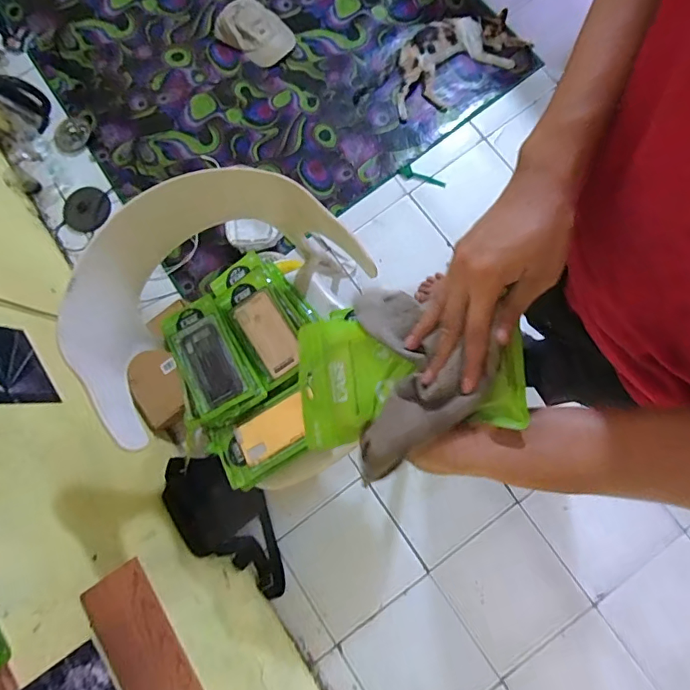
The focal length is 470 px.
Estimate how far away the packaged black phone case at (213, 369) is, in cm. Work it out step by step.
Edge pixels: (176, 312), (237, 415)
True span ≈ 22.3 cm
Span in pixels = √((237 - 176)² + (415 - 312)²) = 120 px
Distance = focal length · true span / span in pixels = 470 · 22.3 / 120 = 87.3 cm
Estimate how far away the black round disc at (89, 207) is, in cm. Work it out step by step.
Edge pixels: (62, 211), (111, 210)
True span ≈ 15.6 cm
Span in pixels = √((111 - 62)² + (211 - 210)²) = 49 px
Distance = focal length · true span / span in pixels = 470 · 15.6 / 49 = 149.6 cm
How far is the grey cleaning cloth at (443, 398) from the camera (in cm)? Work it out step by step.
Edge pixels: (369, 289), (369, 483)
True span ≈ 16.0 cm
Span in pixels = 483 - 289 = 194 px
Distance = focal length · true span / span in pixels = 470 · 16.0 / 194 = 38.8 cm
